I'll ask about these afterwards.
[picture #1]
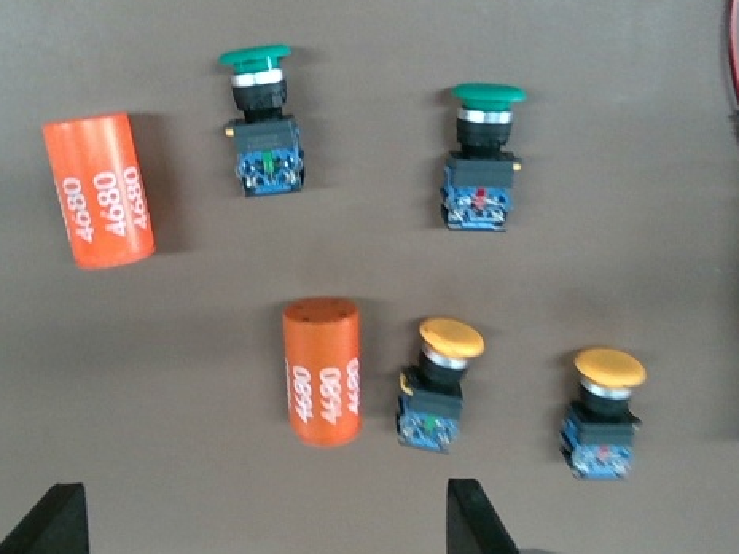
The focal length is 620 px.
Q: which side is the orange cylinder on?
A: left
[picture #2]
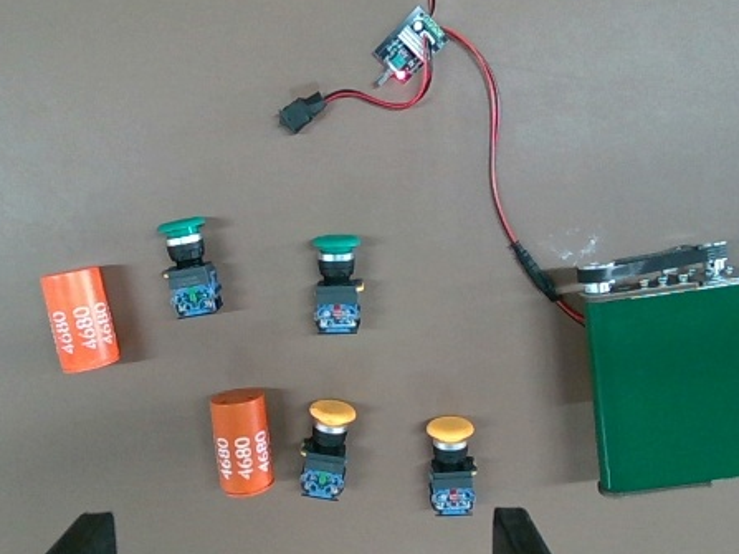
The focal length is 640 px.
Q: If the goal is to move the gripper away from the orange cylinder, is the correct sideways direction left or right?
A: right
